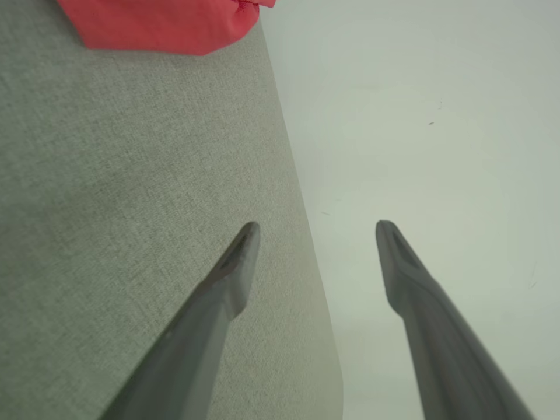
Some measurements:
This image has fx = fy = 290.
What is the depth value of the spot at pixel (537, 103)?
A) 1123 mm
B) 453 mm
C) 713 mm
-> B)
Estimate depth: the spot at pixel (25, 287).
A) 113 mm
B) 35 mm
C) 63 mm
-> A)
Depth check: which is nearer the camera, the spot at pixel (499, 191) or the spot at pixel (94, 108)?
A) the spot at pixel (94, 108)
B) the spot at pixel (499, 191)
-> A)
Could you check which is nearer to the camera, the spot at pixel (431, 226) or the spot at pixel (311, 354)?
A) the spot at pixel (311, 354)
B) the spot at pixel (431, 226)
-> A)
Estimate, in the real 3D scene, the distance from the spot at pixel (311, 354) to the spot at pixel (537, 103).
A) 2281 mm
B) 588 mm
C) 1158 mm
D) 4495 mm
-> B)
Judging from the image, how far is the spot at pixel (137, 274) from the spot at pixel (25, 287)?
A) 83 mm
B) 49 mm
-> B)
What is the depth value of the spot at pixel (137, 274)?
A) 225 mm
B) 156 mm
-> B)
